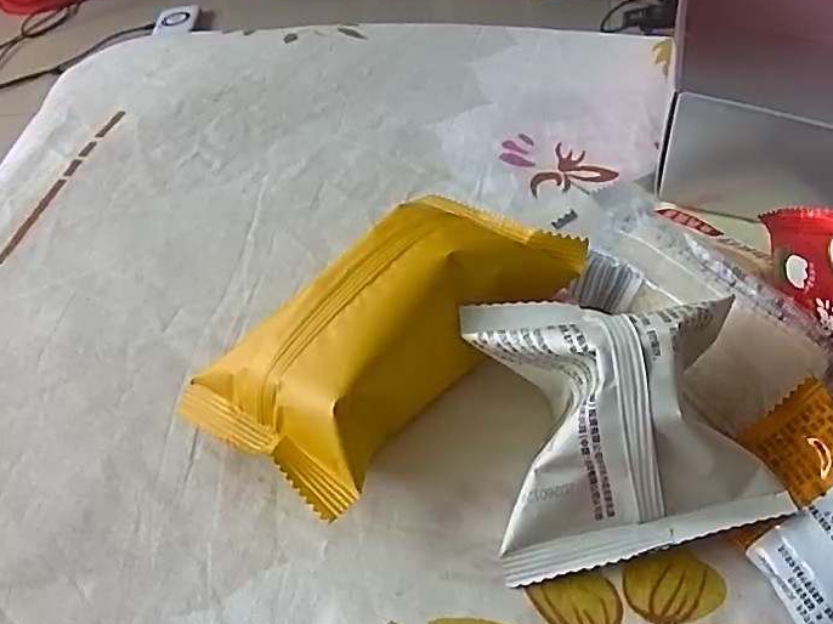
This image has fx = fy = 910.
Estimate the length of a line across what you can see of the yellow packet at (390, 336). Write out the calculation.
True size ≈ 5.0 cm
Endpoints: (324, 271), (444, 389)
Apparent size = sqrt((444 - 324)^2 + (389 - 271)^2) = 168 px
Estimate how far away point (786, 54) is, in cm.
42.8
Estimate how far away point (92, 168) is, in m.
0.349
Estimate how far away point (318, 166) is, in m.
0.352
